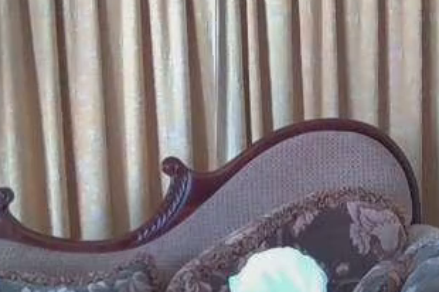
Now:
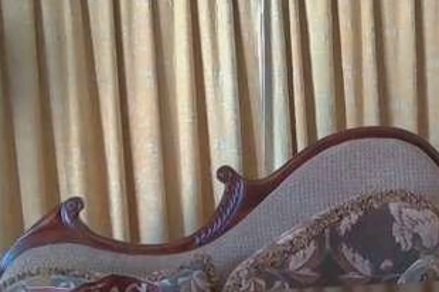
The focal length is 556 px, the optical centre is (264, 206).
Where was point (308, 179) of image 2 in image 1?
[261, 173]
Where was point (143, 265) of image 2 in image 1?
[78, 265]
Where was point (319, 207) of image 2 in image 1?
[272, 205]
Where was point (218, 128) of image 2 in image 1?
[167, 115]
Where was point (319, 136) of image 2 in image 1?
[275, 127]
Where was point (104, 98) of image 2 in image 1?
[42, 78]
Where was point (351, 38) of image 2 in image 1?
[311, 24]
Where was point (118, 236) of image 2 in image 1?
[56, 229]
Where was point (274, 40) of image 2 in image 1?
[229, 22]
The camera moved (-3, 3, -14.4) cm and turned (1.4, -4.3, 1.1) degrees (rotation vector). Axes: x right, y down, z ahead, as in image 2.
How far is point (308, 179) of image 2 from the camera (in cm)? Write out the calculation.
Same point in image 1: (261, 173)
Lens distortion: small
Corrected for the turn = (261, 173) rotated by (-1.4, 4.3, -1.1) degrees = (302, 186)
Shift in y = 186 - 179 = 7 px, too small to triangulate
Depth by eye ~ 194.0 cm
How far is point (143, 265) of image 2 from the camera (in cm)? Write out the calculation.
Same point in image 1: (78, 265)
Lens distortion: small
Corrected for the turn = (78, 265) rotated by (-1.4, 4.3, -1.1) degrees = (124, 280)
Shift in x = 124 - 143 = -19 px
Pixels from centre = 124 - 264 = -140 px
Depth = (focal length * move right - pixels from centre * move ahead) / shift = (556 * (-3) - (-140) * (-14.4)) / (-19) = (-1668 - 2016) / (-19) = -3684 / (-19) = 193.9 cm
